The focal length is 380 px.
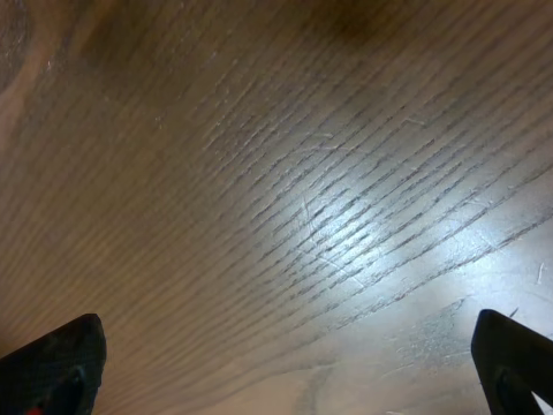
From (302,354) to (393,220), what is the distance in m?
0.090

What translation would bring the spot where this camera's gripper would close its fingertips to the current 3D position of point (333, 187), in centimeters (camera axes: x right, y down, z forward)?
(2.0, -4.2, 5.2)

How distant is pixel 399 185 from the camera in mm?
142

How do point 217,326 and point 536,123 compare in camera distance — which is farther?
point 217,326

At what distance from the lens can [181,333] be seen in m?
0.199

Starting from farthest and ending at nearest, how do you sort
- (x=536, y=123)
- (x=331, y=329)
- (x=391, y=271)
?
(x=331, y=329) → (x=391, y=271) → (x=536, y=123)

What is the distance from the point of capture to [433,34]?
117mm

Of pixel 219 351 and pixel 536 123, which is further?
pixel 219 351

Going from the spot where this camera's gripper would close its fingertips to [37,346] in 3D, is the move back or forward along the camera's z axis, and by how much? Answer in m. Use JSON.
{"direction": "back", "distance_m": 0.020}

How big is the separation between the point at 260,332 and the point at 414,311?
2.97 inches

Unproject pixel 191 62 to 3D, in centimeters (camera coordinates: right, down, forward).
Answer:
(-3.0, -5.1, 13.2)

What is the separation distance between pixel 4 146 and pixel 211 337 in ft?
0.425

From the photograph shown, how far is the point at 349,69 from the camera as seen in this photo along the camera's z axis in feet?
0.412

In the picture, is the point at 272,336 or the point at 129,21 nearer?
the point at 129,21

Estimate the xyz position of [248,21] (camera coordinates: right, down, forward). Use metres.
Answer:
(-0.009, -0.062, 0.123)

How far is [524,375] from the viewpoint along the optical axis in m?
0.075

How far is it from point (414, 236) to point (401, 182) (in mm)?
25

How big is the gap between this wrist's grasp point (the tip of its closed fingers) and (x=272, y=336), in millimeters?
100

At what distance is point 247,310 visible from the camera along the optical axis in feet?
0.605

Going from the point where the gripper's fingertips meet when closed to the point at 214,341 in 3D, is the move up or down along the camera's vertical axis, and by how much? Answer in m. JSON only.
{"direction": "down", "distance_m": 0.036}

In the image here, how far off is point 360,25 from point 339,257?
91 mm

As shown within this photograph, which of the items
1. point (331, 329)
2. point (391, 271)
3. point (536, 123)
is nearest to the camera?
point (536, 123)

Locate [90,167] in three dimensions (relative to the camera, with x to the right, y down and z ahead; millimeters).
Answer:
(-78, -17, 159)

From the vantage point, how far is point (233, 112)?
0.455ft

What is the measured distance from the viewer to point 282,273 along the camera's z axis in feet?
0.559

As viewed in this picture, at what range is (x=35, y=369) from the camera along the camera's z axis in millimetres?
71

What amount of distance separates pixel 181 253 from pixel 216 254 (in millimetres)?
16
